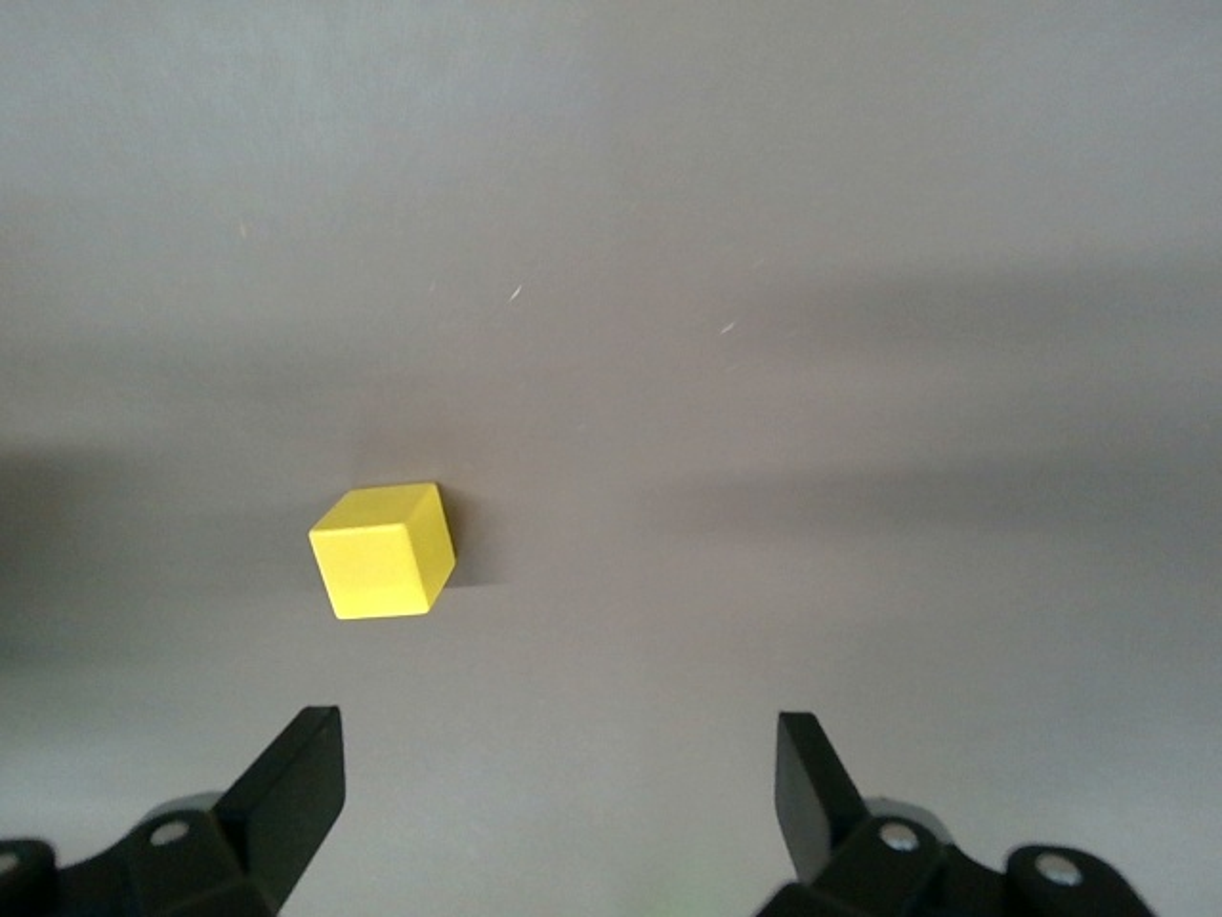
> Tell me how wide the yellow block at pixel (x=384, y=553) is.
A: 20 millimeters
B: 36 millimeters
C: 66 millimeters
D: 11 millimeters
C
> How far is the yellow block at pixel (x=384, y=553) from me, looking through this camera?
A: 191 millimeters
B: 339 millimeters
B
